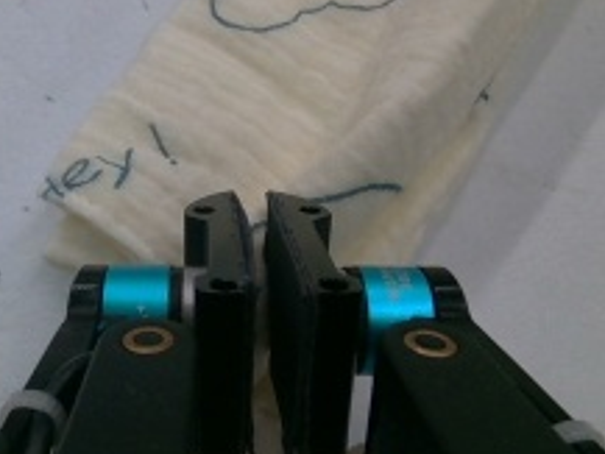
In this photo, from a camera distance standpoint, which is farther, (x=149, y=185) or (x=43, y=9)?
(x=43, y=9)

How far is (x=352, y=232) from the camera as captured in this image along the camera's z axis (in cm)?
11.9

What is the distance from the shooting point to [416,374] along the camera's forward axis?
0.069m

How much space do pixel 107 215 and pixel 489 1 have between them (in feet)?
0.334

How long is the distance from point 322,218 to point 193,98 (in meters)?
0.053

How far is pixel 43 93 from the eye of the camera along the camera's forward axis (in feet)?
0.467

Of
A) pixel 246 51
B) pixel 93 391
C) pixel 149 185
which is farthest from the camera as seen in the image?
pixel 246 51

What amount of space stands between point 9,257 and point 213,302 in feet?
0.224

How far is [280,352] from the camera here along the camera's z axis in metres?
0.089

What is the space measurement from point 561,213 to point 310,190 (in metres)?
0.059

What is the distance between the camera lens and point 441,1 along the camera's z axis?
151 mm

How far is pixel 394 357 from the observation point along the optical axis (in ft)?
0.235

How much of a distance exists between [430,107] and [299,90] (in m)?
0.029

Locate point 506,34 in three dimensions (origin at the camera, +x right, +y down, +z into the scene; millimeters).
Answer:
(47, -46, 154)

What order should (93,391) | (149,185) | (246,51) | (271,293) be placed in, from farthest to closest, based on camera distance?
1. (246,51)
2. (149,185)
3. (271,293)
4. (93,391)

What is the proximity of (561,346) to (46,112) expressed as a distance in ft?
0.406

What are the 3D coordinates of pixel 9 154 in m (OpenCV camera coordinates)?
(-0.069, -0.017, 0.134)

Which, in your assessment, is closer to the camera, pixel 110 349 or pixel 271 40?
pixel 110 349

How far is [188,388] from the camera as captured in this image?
6.2 cm

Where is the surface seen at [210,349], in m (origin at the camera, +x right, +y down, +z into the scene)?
(-0.012, 0.016, 0.079)

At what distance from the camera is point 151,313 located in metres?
0.080

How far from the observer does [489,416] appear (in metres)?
0.063

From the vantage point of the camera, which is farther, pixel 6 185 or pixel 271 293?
pixel 6 185
